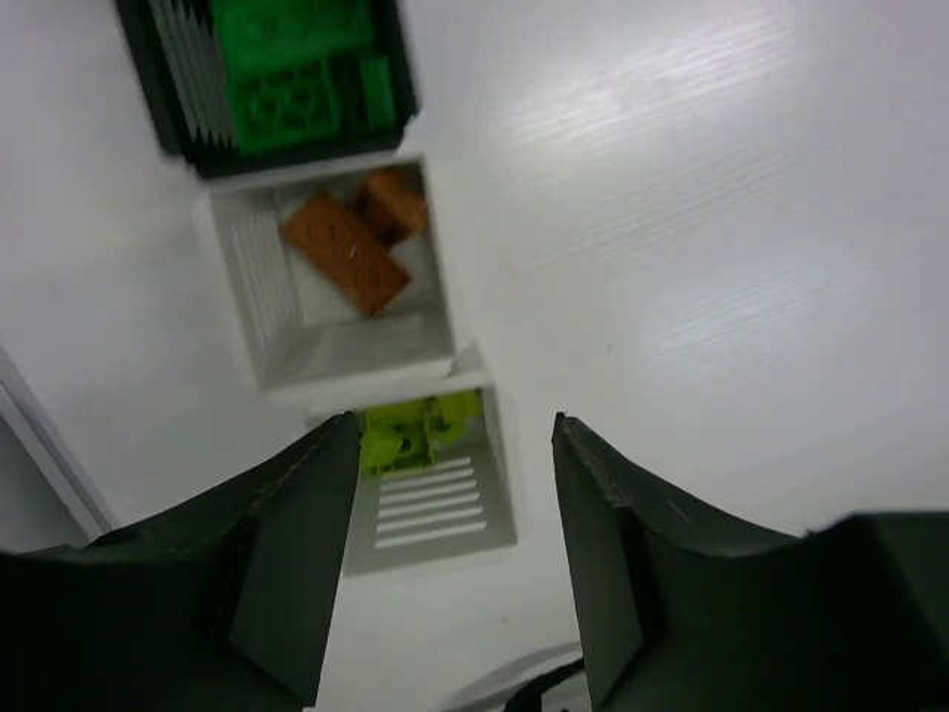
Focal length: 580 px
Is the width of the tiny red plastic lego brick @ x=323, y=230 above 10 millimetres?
Yes

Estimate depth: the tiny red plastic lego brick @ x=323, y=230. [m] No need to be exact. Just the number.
0.29

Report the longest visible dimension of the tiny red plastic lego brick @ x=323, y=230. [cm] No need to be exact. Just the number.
6

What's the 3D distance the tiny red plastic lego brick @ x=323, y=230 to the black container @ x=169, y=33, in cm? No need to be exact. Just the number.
11

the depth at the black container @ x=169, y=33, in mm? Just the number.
192

